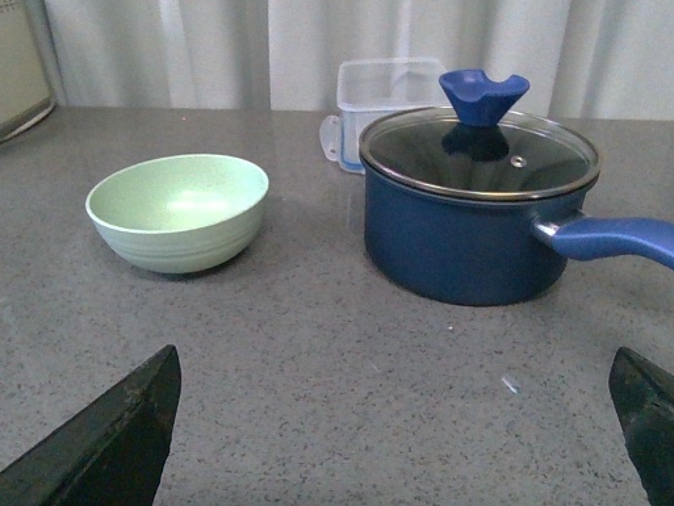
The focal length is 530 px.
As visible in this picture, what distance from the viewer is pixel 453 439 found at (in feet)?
0.882

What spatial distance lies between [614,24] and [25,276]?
73.2 cm

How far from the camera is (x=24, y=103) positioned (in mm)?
689

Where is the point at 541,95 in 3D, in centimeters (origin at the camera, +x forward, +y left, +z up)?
(70.8, -28.1, 21.6)

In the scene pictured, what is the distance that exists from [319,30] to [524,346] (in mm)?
527

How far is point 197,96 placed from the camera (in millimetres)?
762

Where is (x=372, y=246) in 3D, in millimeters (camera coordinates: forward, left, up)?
(402, -27, 5)

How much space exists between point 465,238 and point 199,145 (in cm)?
41.5

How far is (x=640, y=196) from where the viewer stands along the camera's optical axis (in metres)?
0.514

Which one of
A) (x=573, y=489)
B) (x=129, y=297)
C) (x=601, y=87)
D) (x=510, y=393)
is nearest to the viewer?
(x=573, y=489)

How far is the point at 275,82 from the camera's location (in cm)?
73.5

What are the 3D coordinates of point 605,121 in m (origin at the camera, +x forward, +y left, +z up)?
(0.707, -0.368, 0.181)

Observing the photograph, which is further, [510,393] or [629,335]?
[629,335]

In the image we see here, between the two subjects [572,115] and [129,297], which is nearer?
[129,297]

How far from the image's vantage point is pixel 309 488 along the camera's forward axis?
24.8cm

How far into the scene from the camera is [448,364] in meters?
0.315

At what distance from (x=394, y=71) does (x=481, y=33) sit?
127 millimetres

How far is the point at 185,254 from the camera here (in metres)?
0.358

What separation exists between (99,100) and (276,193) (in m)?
0.429

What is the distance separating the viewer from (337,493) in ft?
0.803

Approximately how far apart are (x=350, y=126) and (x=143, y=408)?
0.490 m

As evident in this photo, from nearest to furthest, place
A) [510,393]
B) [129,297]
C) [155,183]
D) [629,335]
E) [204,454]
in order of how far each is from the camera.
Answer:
[204,454]
[510,393]
[629,335]
[129,297]
[155,183]

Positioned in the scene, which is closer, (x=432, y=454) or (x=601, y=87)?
(x=432, y=454)
